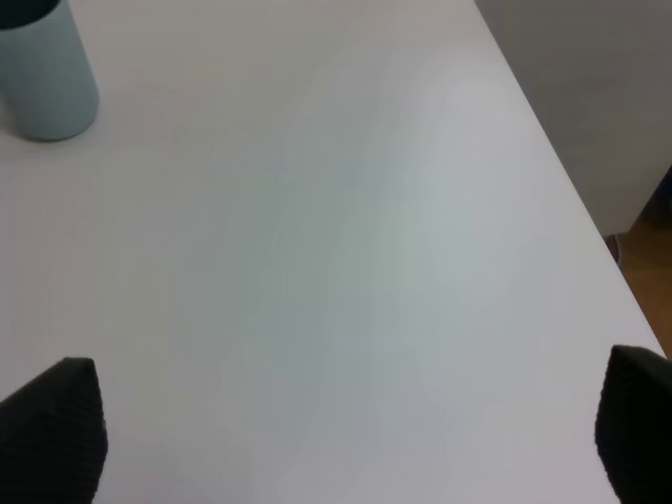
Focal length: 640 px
Query: Depth of the teal cup at (46, 75) from the viewer?
Result: 41.8 centimetres.
Query: Let me know whether the spot at pixel (651, 57) is farther from the camera than 170 centimetres.
Result: No.
Query: Estimate the distance from the camera to the spot at pixel (25, 196).
Result: 43.1 centimetres.
Query: does the spot at pixel (420, 90) exceed 30 centimetres in distance from the camera
Result: Yes.
Query: Find the distance between the spot at pixel (175, 49) and the camera.
Result: 54.3 centimetres.
